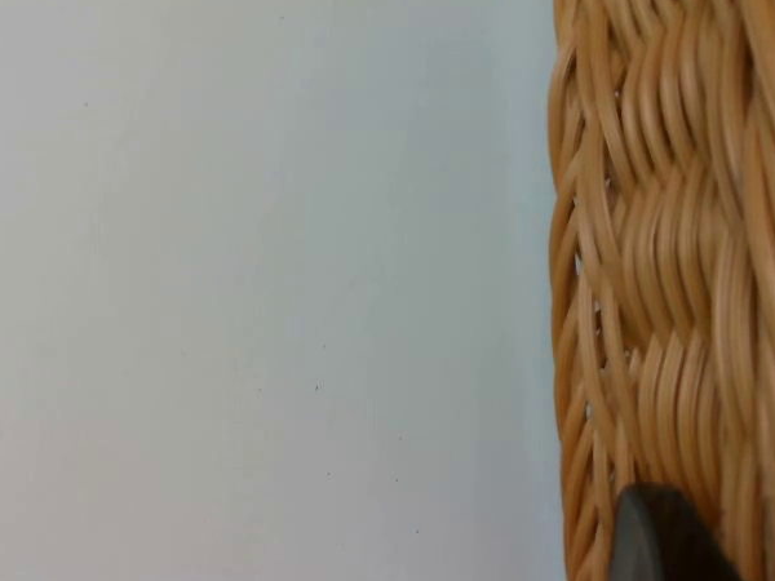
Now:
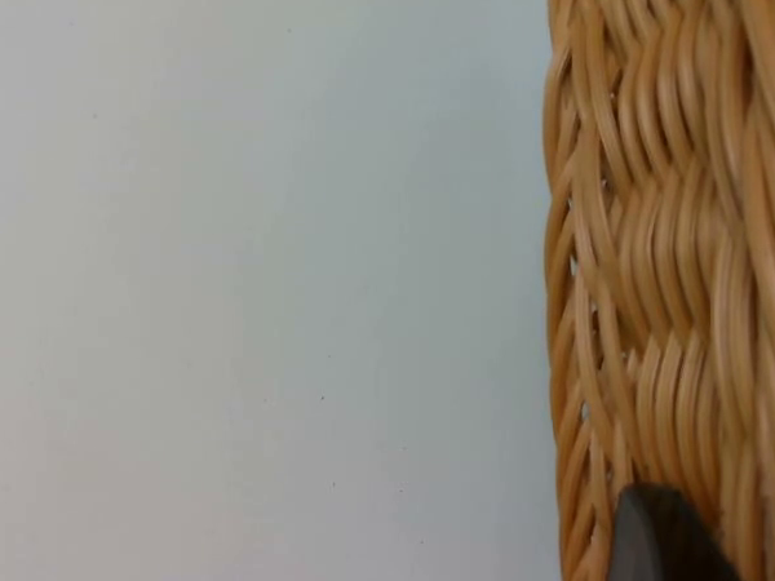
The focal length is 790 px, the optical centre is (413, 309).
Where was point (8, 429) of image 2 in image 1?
[12, 430]
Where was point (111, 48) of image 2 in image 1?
[114, 48]
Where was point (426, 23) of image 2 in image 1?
[430, 23]
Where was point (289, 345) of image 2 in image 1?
[293, 345]
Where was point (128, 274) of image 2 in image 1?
[131, 274]
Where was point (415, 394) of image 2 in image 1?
[418, 394]
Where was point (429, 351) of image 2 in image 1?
[433, 352]
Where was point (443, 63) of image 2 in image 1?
[447, 63]
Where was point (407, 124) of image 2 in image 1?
[410, 124]
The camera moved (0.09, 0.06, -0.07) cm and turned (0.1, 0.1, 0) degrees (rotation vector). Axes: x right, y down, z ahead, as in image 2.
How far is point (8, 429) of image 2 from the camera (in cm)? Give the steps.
Match in image 1: (12, 430)
Lens distortion: small
Without the rotation = (12, 430) rotated by (-0.1, -0.1, 0) degrees = (10, 432)
Shift in y = 432 - 429 = 3 px, too small to triangulate
Estimated depth ~ 24.4 cm
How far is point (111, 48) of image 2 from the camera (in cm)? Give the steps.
Match in image 1: (114, 48)
Lens distortion: small
Without the rotation = (114, 48) rotated by (-0.1, -0.1, 0) degrees = (113, 49)
Shift in x = 113 - 111 = 2 px, too small to triangulate
Estimated depth ~ 27.7 cm
